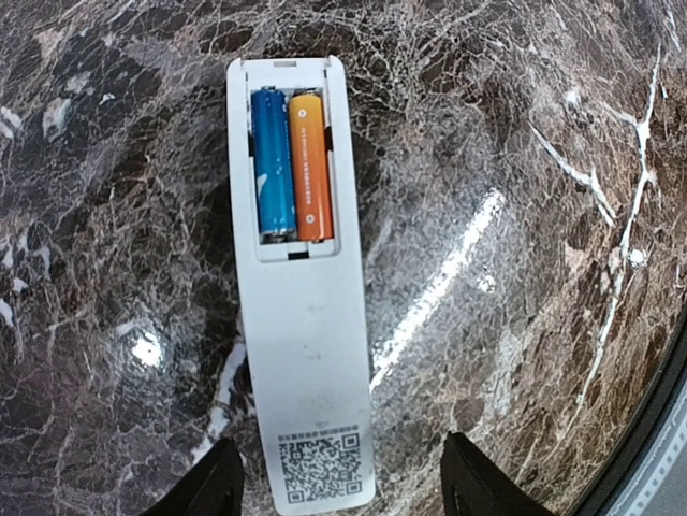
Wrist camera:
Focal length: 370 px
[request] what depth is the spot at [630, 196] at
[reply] The camera is 6.0 in from the spot at [630, 196].
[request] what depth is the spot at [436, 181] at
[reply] The camera is 5.1 in from the spot at [436, 181].
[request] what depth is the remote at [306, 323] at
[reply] The camera is 4.0 in from the remote at [306, 323].
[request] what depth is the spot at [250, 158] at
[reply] The camera is 3.9 in from the spot at [250, 158].
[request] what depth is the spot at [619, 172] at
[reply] The camera is 6.0 in from the spot at [619, 172].
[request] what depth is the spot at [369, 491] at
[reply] The camera is 4.3 in from the spot at [369, 491].
